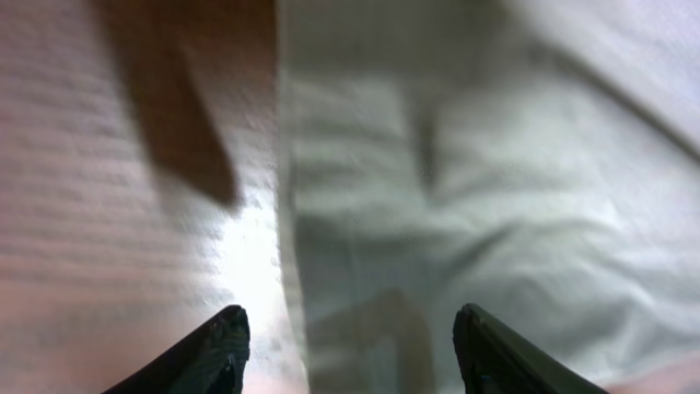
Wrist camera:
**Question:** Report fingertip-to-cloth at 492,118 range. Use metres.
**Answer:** 0.082 m

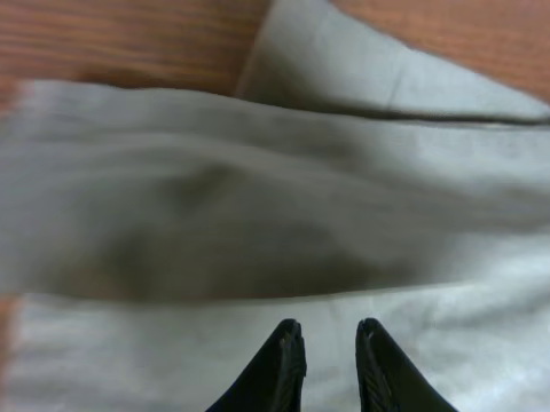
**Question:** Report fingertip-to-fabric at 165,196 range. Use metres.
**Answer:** 0.084 m

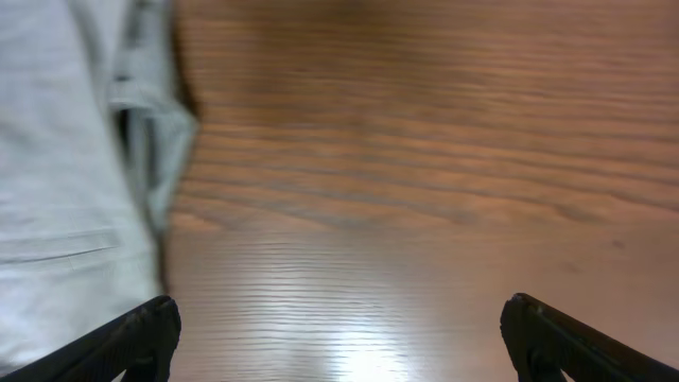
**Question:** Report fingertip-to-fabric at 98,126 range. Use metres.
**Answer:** 0.177 m

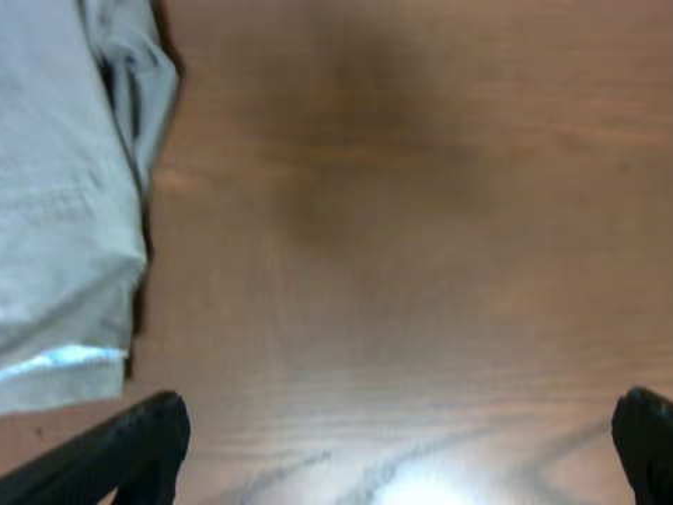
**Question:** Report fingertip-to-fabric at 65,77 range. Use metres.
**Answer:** 0.288 m

